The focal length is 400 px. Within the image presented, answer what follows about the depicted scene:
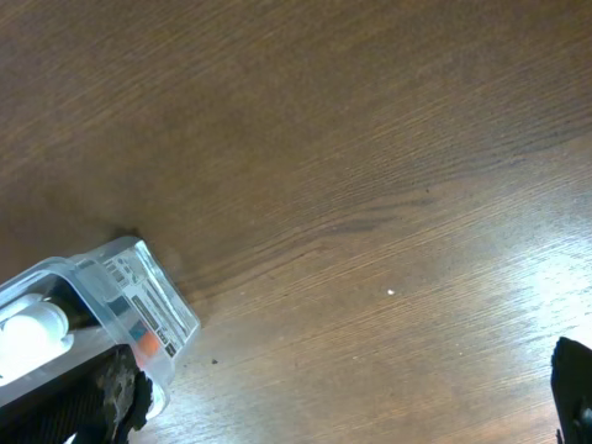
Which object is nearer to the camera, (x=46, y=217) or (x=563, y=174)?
(x=563, y=174)

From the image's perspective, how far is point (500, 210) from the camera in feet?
1.000

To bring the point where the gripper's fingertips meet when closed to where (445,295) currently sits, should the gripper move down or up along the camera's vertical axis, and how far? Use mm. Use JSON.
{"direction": "down", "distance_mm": 28}

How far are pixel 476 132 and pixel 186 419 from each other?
387 millimetres

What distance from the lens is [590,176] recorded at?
0.938 ft

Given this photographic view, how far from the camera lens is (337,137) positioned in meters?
0.312

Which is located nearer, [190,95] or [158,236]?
[190,95]

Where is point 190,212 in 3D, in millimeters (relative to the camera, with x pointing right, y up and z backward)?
(-89, 8, -352)

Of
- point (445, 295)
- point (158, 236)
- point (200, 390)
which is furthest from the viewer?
point (200, 390)

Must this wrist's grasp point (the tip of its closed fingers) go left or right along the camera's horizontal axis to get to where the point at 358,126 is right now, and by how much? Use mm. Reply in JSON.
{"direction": "right", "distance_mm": 41}

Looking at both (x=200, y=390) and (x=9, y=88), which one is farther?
(x=200, y=390)

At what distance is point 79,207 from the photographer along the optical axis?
0.369 meters

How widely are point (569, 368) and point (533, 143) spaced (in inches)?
10.15

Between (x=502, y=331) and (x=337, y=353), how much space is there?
14.7 centimetres

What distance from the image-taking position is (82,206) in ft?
1.208

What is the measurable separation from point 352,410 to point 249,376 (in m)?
0.103

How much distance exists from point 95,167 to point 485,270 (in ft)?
1.118

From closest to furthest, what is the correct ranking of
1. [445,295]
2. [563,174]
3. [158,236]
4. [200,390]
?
[563,174]
[445,295]
[158,236]
[200,390]

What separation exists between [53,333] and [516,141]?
0.349 m

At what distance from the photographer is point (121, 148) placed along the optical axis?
346mm

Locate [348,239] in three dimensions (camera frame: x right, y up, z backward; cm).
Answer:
(4.5, -1.5, -33.4)

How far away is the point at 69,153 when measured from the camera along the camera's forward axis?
0.355 m

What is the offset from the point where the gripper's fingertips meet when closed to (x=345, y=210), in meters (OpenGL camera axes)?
(0.034, 0.044, -0.232)

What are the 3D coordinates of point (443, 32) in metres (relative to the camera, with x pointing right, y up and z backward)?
(0.106, 0.136, -0.278)

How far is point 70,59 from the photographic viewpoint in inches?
13.08

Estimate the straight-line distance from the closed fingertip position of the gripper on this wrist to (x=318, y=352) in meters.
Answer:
0.288

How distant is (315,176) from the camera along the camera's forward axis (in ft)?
1.062
